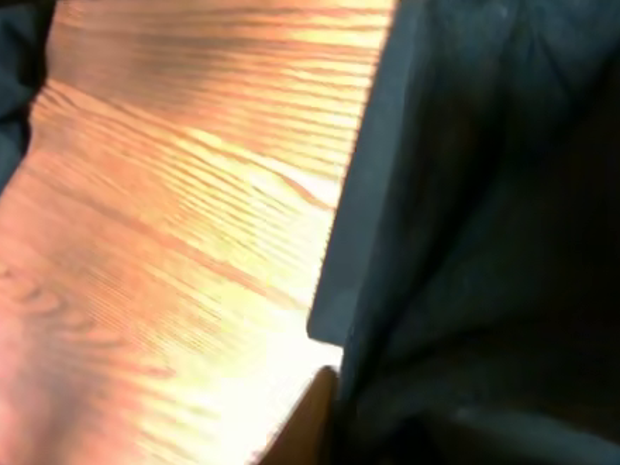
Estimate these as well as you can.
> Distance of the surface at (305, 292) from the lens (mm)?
272 mm
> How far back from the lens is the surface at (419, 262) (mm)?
219 mm
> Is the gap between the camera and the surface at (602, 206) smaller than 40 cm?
Yes
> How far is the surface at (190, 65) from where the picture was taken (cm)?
29.2 cm
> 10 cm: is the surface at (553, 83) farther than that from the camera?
Yes
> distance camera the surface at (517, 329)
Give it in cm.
20.2 cm
